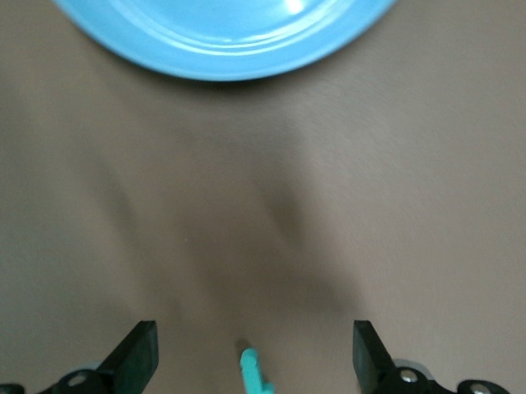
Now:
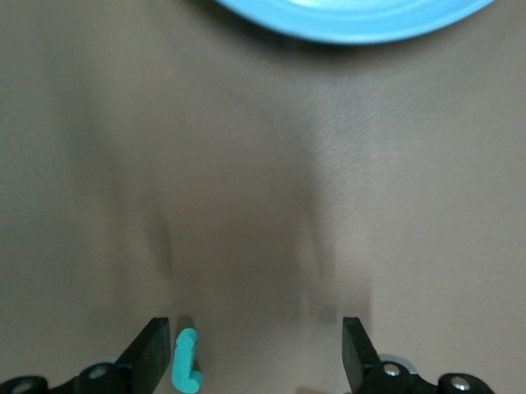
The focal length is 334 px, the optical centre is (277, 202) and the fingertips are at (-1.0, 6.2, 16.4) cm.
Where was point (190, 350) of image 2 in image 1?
[254, 367]
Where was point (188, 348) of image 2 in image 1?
[252, 365]
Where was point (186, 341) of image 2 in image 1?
[249, 360]
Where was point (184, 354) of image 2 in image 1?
[251, 372]
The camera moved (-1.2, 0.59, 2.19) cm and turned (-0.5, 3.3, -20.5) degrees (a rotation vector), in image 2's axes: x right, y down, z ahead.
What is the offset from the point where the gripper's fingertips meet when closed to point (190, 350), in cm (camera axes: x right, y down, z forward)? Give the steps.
Match in image 1: (254, 367)
Lens distortion: small
Corrected for the turn = (254, 367) rotated by (0.5, -3.3, 20.5) degrees = (179, 343)
Shift in x = 179 - 190 = -11 px
Pixels from centre = 179 - 277 = -98 px
Depth = (focal length * move right - pixels from centre * move ahead) / shift = (334 * (-1.2) - (-98) * 2.19) / (-11) = (-400.8 - (-214.62)) / (-11) = -186.18 / (-11) = 16.9 cm
Right of the camera = (x - centre x) * depth / focal length = (190 - 277) * 16.9 / 334 = -4.4 cm
Down from the camera = (y - centre y) * depth / focal length = (350 - 202) * 16.9 / 334 = 7.5 cm
Offset = (right, down, depth) - fingertips = (-4.4, 7.5, 16.9) - (-1.0, 6.2, 16.4) = (-3.4, 1.3, 0.5) cm
Would closing now pinch that exact spot? maybe
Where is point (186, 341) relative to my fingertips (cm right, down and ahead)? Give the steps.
Match in image 1: (249, 360)
Lens distortion: small
Corrected for the turn = (249, 360) rotated by (0.5, -3.3, 20.5) degrees = (176, 335)
Shift in x = 176 - 186 = -10 px
Pixels from centre = 176 - 277 = -101 px
Depth = (focal length * move right - pixels from centre * move ahead) / shift = (334 * (-1.2) - (-101) * 2.19) / (-10) = (-400.8 - (-221.19)) / (-10) = -179.61 / (-10) = 18.0 cm
Right of the camera = (x - centre x) * depth / focal length = (186 - 277) * 18.0 / 334 = -4.9 cm
Down from the camera = (y - centre y) * depth / focal length = (341 - 202) * 18.0 / 334 = 7.5 cm
Offset = (right, down, depth) - fingertips = (-4.9, 7.5, 18.0) - (-1.0, 6.2, 16.4) = (-3.9, 1.3, 1.6) cm
Would closing now pinch that exact spot? maybe
